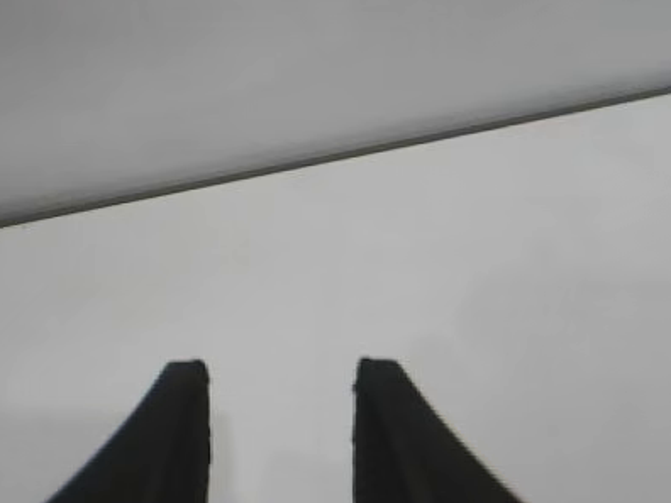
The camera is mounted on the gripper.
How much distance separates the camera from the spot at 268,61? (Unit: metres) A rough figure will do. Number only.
0.27
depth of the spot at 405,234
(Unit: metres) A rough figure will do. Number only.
0.32
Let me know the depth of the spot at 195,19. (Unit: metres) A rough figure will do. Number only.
0.24
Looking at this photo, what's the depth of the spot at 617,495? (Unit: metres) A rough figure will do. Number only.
0.30
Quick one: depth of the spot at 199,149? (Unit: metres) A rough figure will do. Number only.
0.31
